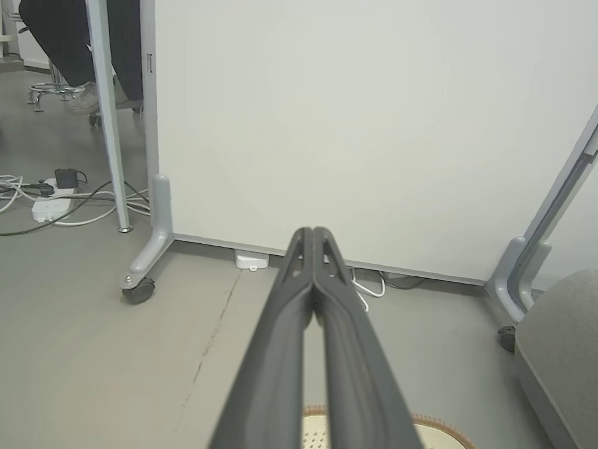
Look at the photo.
Prompt: Need to know if pixel (183, 221) is further from the camera than pixel (19, 77).
Response: No

Prompt: What is the depth value of pixel (33, 107)?
Response: 190.8 centimeters

Prompt: Quick one: depth of pixel (365, 88)?
Response: 63.1 centimeters

Prompt: How far is pixel (430, 396) from me, looking through this camera?
Response: 62.4 centimeters

